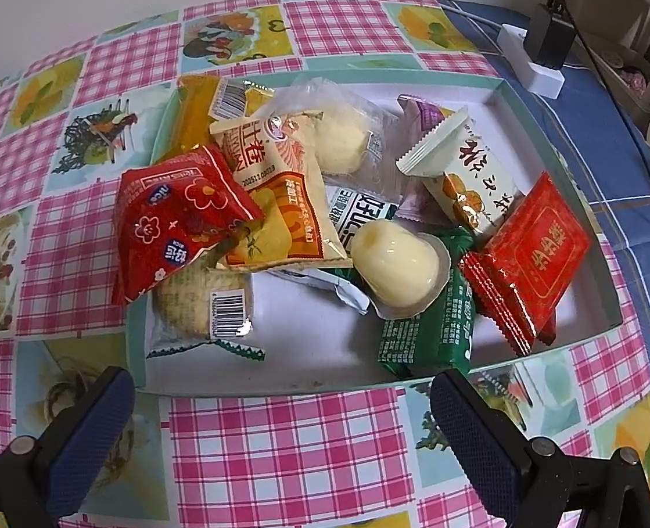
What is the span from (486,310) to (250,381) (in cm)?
12.5

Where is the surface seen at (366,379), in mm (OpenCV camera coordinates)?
(23, 59, 178)

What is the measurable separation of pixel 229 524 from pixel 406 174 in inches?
8.04

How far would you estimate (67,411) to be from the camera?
0.066 meters

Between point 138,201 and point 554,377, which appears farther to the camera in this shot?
point 554,377

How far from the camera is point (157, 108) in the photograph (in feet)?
0.891

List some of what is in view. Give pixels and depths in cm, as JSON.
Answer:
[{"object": "black charger", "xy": [534, 53], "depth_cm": 28.5}, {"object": "shallow teal box", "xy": [557, 158], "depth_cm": 22.1}, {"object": "pale jelly cup", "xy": [401, 266], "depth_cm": 15.7}, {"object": "red foil packet", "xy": [530, 257], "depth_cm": 16.7}, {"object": "orange-white packet", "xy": [277, 209], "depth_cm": 15.4}, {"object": "round cracker pack", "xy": [197, 302], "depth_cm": 17.1}]

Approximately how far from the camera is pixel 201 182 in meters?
0.143

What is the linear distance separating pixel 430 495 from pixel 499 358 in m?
0.084

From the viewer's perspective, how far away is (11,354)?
169 mm

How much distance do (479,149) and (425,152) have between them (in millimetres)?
33

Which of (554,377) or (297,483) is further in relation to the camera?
(554,377)

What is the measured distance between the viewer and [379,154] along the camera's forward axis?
202 mm

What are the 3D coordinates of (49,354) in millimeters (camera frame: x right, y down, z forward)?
(-173, 59, 173)

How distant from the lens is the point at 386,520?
145 millimetres

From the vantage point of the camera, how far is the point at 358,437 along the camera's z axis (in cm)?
16.6

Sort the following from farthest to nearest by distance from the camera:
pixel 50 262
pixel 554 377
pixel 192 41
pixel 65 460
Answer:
pixel 192 41 > pixel 50 262 > pixel 554 377 > pixel 65 460

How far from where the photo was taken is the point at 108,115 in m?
0.270
